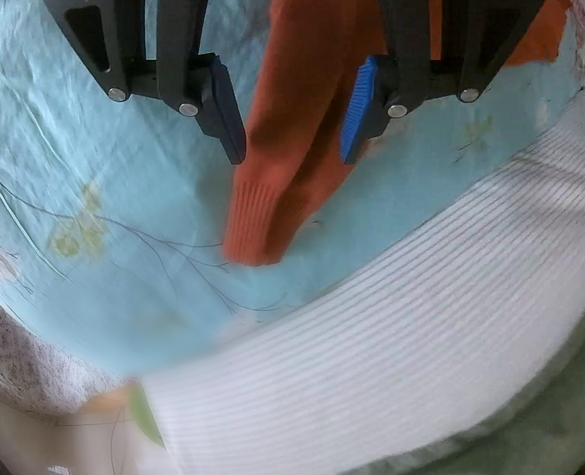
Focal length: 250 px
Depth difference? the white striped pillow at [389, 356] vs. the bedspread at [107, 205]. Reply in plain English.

Approximately 8.9 centimeters.

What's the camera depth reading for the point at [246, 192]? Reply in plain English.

Depth: 14.5 centimeters.

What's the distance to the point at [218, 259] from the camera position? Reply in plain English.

Close to 18.6 centimeters.

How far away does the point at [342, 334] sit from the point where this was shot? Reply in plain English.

That's 24.4 centimeters.

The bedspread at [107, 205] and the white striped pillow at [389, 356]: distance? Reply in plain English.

Straight line: 27.0 centimeters.

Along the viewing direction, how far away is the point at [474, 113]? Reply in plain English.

The point at [474, 113] sits about 19.4 centimeters away.

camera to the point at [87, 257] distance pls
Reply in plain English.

Around 14.3 centimeters.

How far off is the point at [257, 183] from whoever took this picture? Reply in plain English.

I'd say 14.1 centimeters.

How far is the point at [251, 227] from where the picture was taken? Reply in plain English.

I'd estimate 15.9 centimeters.

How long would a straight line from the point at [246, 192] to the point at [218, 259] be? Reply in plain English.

That's roughly 6.7 centimeters.

